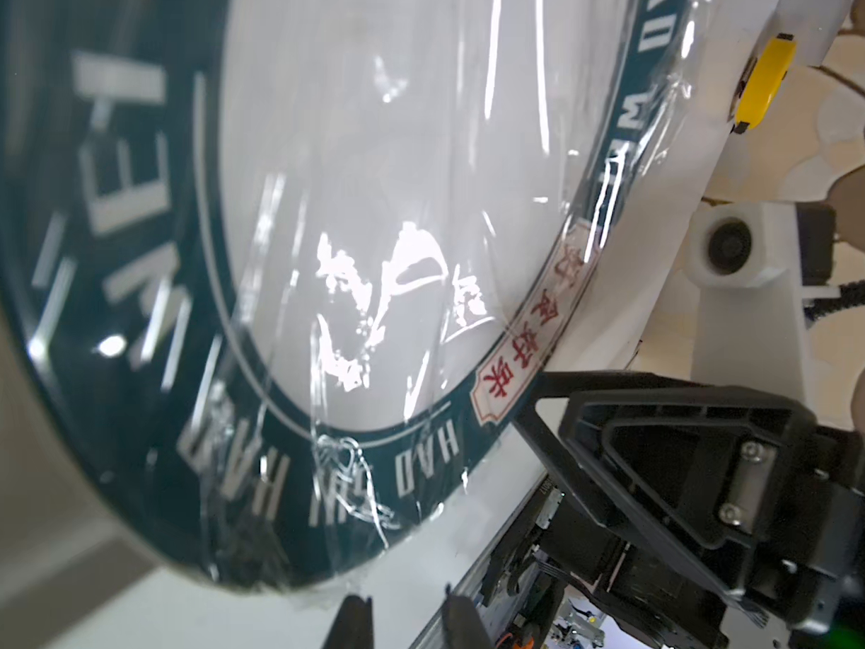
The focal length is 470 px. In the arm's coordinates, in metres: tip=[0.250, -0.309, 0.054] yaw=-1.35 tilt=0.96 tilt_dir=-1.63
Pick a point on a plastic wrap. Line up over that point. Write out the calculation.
Plastic wrap: pixel (315, 145)
Going straight down, the gripper lands at: (299, 529)
Gap right in the image ~ 0.015 m
Gap up in the image ~ 0.079 m
Image right, in the arm's axes = (cos(yaw), sin(yaw)) = (cos(-1.35), sin(-1.35)) = (0.219, -0.976)
Image up, in the arm's axes = (-sin(yaw), cos(yaw)) = (0.976, 0.219)
Move = gap right * image right + gap up * image up = 0.015 * (0.219, -0.976) + 0.079 * (0.976, 0.219) = (0.080, 0.003) m
New position = tip + move = (0.250, -0.309) + (0.080, 0.003) = (0.330, -0.306) m
Length of the move = sqrt(0.080**2 + 0.003**2) = 0.080 m
Already lined up (within 0.02 m)? 0.080 >= 0.02, so no
